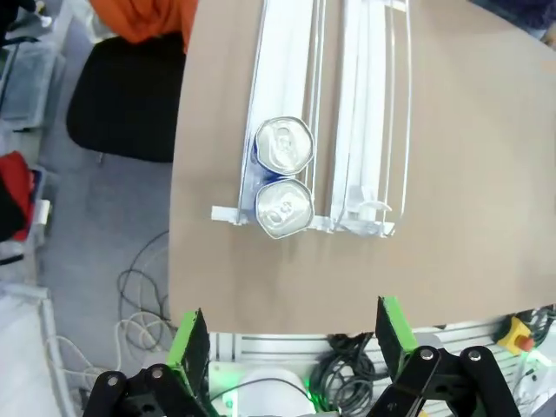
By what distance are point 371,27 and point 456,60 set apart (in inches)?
6.41

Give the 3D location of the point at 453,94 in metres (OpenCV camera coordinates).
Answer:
(0.274, -0.210, 0.427)

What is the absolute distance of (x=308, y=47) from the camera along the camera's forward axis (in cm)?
38.7

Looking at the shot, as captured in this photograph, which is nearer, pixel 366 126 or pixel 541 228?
pixel 366 126

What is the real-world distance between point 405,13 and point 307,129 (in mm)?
347

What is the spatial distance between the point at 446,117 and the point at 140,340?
1.44 m

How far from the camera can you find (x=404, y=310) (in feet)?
1.46

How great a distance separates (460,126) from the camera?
43.3 cm

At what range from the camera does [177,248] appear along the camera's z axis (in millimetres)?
392

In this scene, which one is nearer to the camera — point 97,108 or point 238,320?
point 238,320

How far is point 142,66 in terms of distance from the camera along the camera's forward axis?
805mm

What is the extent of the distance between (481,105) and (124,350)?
159.7cm

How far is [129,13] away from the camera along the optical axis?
686 millimetres

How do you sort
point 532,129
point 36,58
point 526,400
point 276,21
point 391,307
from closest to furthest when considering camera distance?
point 391,307, point 276,21, point 532,129, point 526,400, point 36,58

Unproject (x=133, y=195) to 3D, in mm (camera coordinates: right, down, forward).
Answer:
(-651, -126, 1245)

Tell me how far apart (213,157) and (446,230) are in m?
0.36

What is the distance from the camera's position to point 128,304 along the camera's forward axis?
50.00 inches

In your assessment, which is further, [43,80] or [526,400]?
[43,80]

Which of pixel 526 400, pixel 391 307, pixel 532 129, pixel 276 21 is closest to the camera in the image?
pixel 391 307

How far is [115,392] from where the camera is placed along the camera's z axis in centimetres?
8.0

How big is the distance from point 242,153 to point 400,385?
34.9 cm

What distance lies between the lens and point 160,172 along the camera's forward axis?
125.4cm

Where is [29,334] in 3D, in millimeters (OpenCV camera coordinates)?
(-1216, 523, 1075)
